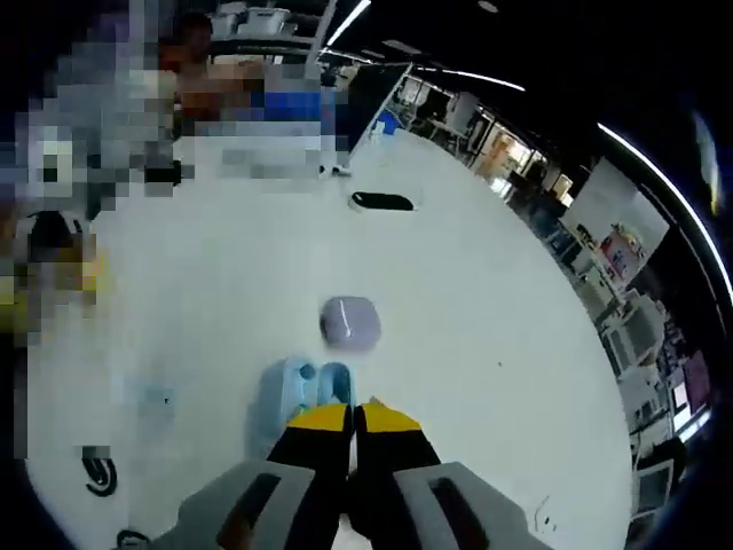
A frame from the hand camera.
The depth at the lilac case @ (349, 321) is 20.3 centimetres.
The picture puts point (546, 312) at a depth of 37.9 centimetres.
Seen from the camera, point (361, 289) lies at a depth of 25.9 centimetres.
